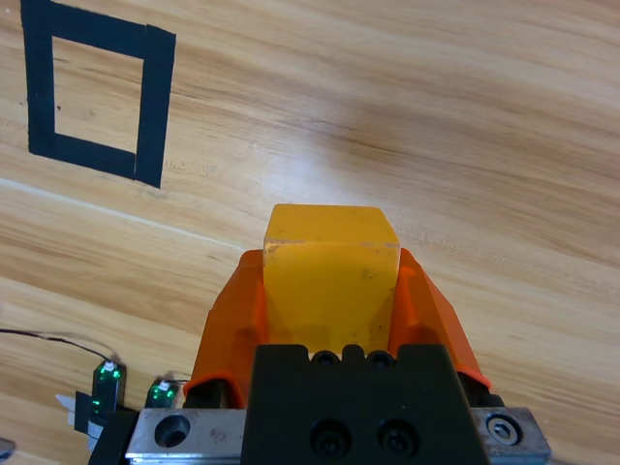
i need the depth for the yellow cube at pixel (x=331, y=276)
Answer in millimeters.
125mm

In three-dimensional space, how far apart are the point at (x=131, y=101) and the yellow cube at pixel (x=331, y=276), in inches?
8.2in

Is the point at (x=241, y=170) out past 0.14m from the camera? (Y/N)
Y

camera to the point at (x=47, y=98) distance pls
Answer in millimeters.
259mm

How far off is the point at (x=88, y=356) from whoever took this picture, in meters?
0.346m

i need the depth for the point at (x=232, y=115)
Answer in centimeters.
24.7cm

